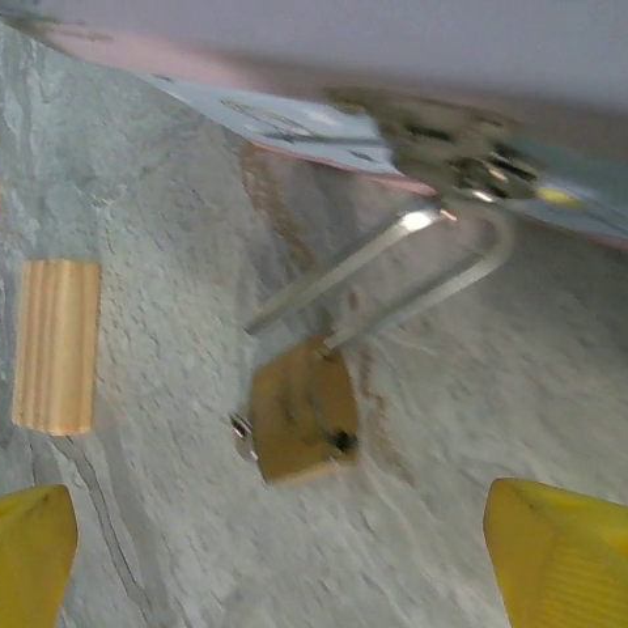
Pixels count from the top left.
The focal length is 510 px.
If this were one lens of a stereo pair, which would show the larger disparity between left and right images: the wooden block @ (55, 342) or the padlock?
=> the padlock
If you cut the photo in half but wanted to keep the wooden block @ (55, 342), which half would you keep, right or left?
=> left
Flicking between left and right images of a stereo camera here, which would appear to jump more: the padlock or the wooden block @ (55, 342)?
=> the padlock
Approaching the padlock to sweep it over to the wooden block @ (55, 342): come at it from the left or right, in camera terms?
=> right
